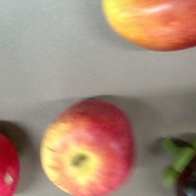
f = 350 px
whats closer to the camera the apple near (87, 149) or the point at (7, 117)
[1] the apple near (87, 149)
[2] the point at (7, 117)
[1]
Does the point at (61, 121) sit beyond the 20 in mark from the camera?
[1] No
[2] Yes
[1]
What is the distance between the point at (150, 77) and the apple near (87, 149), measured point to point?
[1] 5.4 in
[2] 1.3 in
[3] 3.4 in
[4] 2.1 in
[3]
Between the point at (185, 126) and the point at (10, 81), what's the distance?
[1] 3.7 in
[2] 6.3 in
[2]
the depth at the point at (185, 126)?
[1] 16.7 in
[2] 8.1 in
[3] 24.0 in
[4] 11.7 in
[4]
